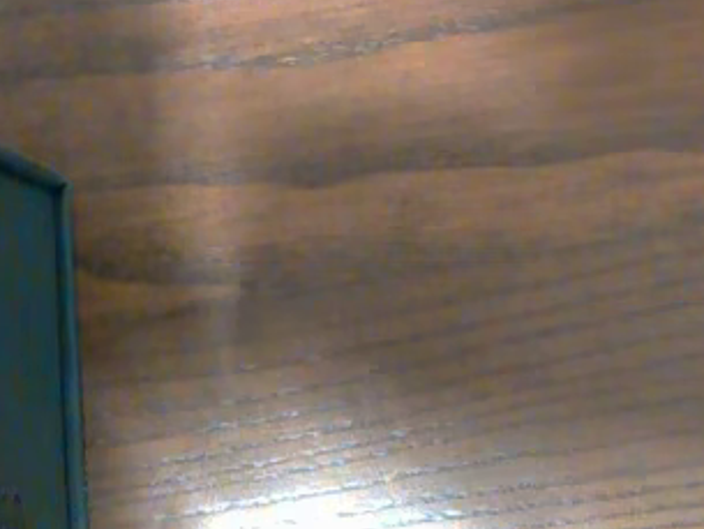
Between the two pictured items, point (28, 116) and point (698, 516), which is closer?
point (698, 516)

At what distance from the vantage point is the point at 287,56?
0.524 feet

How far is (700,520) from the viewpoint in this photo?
0.142m

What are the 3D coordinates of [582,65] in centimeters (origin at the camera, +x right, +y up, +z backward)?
(4.8, 4.1, -15.4)

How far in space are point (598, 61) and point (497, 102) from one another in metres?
0.023

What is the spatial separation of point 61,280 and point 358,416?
6.6 cm

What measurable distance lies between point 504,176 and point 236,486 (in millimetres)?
83

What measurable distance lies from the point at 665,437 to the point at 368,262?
2.69 inches

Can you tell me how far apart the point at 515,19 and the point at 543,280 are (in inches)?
2.17

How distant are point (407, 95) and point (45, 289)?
0.082 m

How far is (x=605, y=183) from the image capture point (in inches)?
5.93

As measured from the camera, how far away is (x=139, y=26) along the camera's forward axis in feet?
0.536

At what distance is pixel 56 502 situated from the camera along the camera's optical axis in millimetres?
141

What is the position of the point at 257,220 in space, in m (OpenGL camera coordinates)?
(-0.019, 0.009, -0.156)

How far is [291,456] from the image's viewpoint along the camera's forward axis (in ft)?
0.493

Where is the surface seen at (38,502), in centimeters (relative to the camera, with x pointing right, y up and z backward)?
(-5.6, -4.2, -13.5)

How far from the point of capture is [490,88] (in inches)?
6.10

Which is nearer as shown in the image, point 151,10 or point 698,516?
point 698,516

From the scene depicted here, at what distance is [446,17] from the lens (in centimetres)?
15.7

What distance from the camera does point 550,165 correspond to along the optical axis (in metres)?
0.152
